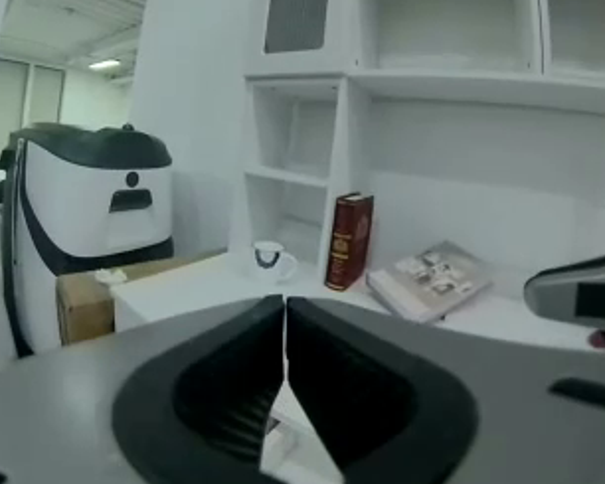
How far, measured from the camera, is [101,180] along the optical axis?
0.82m

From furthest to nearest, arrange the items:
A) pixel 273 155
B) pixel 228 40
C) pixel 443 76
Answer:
1. pixel 228 40
2. pixel 273 155
3. pixel 443 76

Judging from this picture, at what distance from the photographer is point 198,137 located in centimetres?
120.4

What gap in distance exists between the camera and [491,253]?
2.499 ft

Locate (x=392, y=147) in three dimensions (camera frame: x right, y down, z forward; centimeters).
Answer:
(26.6, -26.5, 82.2)

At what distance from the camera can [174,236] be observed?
4.664ft

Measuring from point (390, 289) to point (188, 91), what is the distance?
1.18 meters

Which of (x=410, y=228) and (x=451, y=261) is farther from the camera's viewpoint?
(x=410, y=228)

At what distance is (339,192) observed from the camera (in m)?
0.70

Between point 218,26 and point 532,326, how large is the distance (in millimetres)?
1481

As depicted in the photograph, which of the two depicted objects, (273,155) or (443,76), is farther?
(273,155)

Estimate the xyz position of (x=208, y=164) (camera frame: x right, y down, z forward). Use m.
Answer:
(-0.402, -0.316, 1.204)

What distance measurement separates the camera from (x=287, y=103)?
878 millimetres

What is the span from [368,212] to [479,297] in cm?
36.6

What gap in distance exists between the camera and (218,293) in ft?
2.17

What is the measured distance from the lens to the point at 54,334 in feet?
2.86

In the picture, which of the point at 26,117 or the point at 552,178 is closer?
the point at 552,178

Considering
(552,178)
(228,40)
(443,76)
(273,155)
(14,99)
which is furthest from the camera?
(14,99)

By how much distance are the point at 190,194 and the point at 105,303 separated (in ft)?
2.40

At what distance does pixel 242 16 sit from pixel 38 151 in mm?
922

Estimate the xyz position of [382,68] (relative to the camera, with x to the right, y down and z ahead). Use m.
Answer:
(0.248, -0.497, 0.762)

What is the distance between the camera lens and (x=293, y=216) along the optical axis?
102.6cm

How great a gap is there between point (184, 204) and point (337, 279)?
0.90 m
